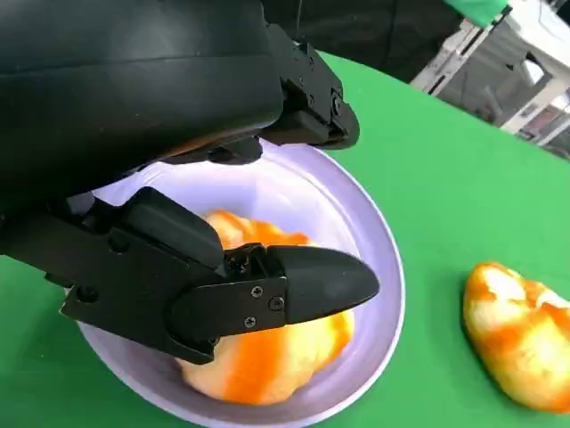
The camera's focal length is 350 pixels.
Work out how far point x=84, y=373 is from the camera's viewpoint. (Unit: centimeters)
That's 15cm.
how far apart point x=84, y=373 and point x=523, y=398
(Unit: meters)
roughly 0.25m
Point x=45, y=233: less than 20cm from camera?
yes
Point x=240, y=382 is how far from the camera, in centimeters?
Around 14cm.
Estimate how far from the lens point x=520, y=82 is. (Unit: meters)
I'd say 1.88m.
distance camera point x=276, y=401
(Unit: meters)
Looks like 0.15m.
